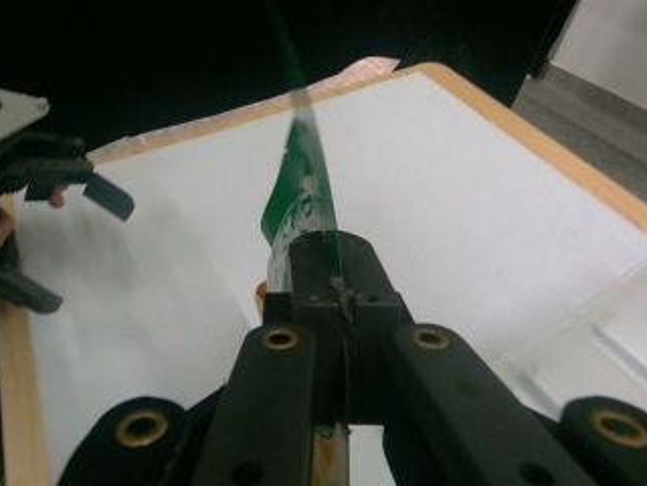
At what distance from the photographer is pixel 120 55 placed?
2.600ft

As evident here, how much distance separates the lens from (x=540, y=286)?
373 mm

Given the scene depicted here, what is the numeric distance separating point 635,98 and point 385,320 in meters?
1.898

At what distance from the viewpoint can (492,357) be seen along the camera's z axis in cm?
33.0

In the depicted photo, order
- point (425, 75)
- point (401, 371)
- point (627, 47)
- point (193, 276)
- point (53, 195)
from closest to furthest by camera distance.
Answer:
point (401, 371)
point (53, 195)
point (193, 276)
point (425, 75)
point (627, 47)

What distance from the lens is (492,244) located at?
399 millimetres

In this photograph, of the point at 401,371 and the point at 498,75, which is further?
the point at 498,75

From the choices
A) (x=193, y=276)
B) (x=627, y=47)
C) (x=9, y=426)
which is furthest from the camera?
(x=627, y=47)

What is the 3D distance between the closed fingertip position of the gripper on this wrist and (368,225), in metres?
0.296

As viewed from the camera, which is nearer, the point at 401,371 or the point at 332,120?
the point at 401,371

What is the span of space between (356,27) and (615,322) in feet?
3.954

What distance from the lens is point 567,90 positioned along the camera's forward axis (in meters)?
1.745

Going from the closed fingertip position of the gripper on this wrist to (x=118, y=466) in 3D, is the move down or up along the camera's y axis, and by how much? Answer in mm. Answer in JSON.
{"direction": "down", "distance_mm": 19}

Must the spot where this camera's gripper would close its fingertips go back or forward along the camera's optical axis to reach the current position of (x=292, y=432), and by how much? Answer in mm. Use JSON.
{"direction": "back", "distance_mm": 61}

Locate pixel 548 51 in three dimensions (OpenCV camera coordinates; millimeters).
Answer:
(860, -734, 1749)

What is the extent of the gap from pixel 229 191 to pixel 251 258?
8.8 cm

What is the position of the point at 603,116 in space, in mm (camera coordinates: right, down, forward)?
(997, -453, 1647)

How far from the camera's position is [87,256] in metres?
0.371

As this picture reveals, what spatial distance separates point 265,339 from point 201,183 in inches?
15.22

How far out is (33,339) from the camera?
1.048ft

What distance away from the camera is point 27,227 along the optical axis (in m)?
0.385

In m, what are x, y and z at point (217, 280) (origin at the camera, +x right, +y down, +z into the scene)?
(-0.089, 0.031, 0.361)

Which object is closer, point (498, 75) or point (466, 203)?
point (466, 203)

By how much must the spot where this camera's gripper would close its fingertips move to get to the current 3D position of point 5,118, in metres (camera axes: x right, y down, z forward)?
(-0.191, -0.081, 0.134)

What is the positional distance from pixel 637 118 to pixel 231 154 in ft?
5.406

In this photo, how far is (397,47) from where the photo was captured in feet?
4.944

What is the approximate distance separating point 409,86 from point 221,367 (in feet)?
1.366
